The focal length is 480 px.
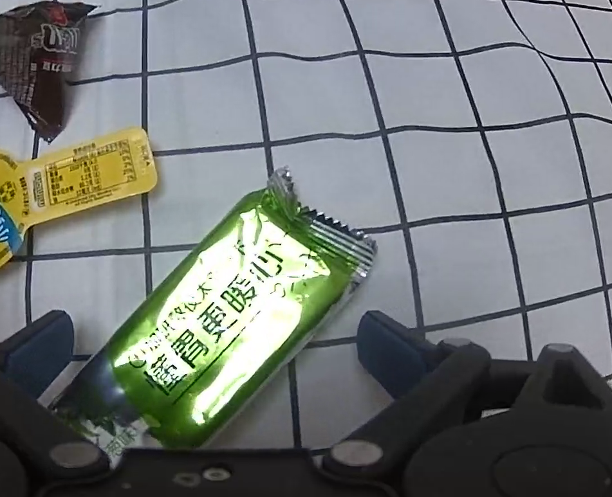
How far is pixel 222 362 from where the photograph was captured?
0.457 feet

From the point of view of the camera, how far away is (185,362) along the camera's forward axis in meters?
0.138

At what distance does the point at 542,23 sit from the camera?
0.695ft

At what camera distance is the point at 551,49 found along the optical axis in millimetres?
208

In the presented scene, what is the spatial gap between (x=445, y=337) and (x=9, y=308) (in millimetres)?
161

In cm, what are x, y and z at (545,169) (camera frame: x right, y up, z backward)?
(10.6, 3.1, -18.9)

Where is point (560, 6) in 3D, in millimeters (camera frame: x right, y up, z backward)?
(150, 128, -217)

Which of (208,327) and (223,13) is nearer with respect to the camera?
(208,327)

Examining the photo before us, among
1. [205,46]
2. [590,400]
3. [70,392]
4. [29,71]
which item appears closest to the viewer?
[590,400]

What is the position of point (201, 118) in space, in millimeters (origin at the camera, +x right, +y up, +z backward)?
(-40, 50, -178)

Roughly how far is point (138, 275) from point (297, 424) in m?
0.076

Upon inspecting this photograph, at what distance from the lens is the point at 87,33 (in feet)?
0.598

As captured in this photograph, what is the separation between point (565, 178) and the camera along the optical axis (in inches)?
7.47

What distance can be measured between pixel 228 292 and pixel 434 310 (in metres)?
0.076

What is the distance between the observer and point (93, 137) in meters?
0.172

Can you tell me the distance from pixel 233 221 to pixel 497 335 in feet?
0.353

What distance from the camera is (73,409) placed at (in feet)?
0.426

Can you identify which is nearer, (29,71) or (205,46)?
(29,71)

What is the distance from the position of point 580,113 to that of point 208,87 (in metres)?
0.175

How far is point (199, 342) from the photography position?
140mm

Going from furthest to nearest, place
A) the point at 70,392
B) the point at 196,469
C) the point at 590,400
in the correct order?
the point at 70,392 > the point at 590,400 > the point at 196,469

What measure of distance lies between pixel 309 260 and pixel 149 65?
108 millimetres

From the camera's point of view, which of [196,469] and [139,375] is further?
[139,375]
